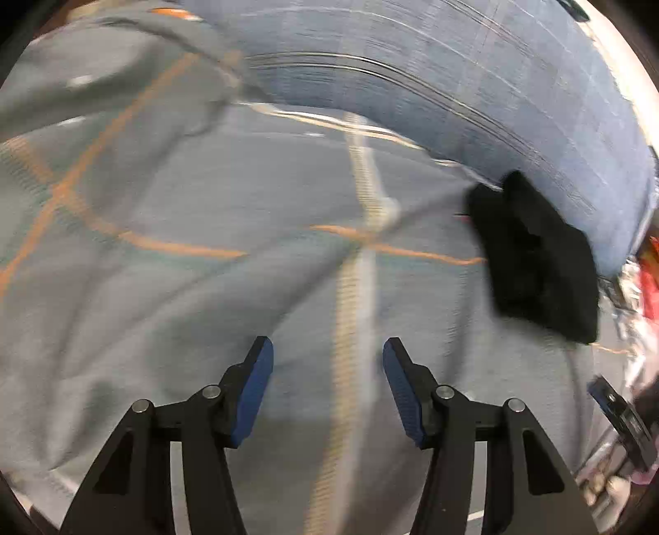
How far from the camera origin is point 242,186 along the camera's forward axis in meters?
0.177

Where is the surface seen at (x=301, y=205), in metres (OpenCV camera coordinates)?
(-0.019, -0.052, 0.180)

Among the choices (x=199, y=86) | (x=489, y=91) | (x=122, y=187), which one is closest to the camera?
(x=122, y=187)

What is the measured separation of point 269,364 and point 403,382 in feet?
0.197

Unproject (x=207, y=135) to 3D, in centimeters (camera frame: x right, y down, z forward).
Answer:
(-11.7, -13.8, 20.1)

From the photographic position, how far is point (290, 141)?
8.95 inches

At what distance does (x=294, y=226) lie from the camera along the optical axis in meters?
0.170

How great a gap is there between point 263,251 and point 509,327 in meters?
0.208

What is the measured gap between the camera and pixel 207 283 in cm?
13.7

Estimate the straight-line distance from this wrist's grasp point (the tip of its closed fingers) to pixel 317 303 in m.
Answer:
0.027

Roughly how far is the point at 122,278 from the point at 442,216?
0.269m

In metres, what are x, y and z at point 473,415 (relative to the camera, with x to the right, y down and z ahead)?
(0.046, 0.044, 0.062)

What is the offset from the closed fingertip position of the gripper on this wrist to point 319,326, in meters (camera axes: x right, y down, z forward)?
(-0.004, -0.006, 0.013)

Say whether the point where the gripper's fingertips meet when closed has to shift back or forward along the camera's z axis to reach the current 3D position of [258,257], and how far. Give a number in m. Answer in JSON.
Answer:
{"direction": "forward", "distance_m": 0.023}

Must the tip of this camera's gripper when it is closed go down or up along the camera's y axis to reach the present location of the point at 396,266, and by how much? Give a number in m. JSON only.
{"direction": "up", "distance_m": 0.041}

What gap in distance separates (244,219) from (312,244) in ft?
0.163

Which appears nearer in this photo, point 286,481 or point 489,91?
point 286,481

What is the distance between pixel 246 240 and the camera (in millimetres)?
156

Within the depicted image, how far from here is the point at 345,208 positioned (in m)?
0.191

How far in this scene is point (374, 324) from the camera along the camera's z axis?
0.499 feet

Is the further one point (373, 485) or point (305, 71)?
point (305, 71)

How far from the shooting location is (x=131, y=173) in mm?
134

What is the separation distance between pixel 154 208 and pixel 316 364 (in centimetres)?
15.7

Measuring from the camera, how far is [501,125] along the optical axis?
0.822 feet

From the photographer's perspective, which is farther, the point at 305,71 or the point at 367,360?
the point at 305,71

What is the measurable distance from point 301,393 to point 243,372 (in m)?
0.047

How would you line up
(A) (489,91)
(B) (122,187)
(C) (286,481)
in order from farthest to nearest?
(A) (489,91), (B) (122,187), (C) (286,481)
